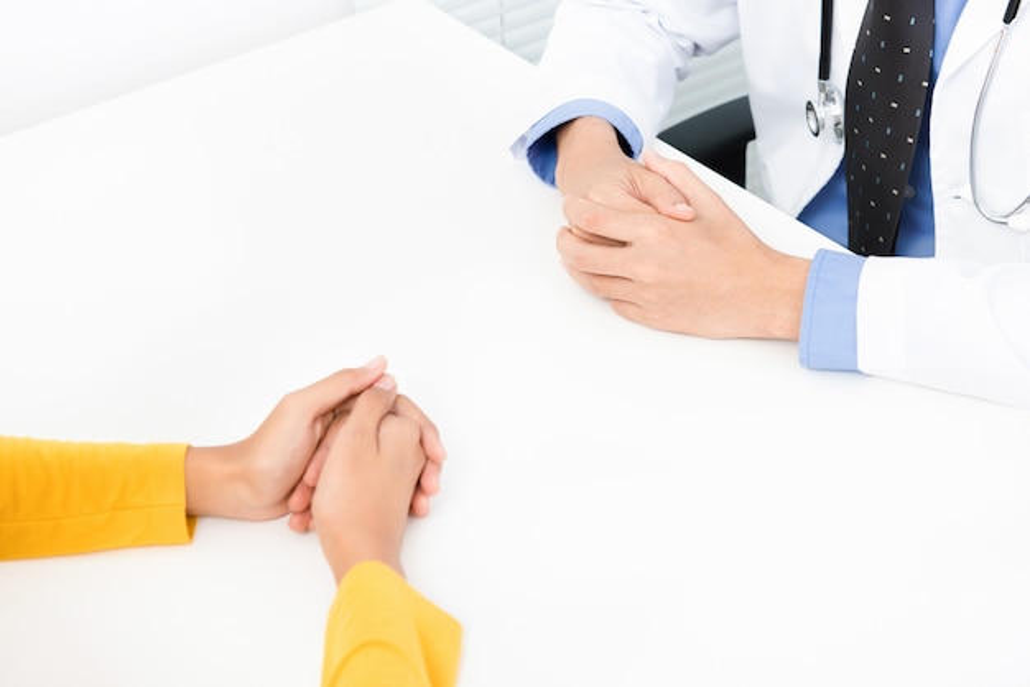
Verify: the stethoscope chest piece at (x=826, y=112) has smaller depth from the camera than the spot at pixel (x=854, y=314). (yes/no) No.
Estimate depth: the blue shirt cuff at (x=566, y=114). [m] 1.31
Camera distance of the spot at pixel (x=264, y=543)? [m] 1.05
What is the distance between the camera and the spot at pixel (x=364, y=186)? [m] 1.31
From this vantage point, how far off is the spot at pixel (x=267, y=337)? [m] 1.18
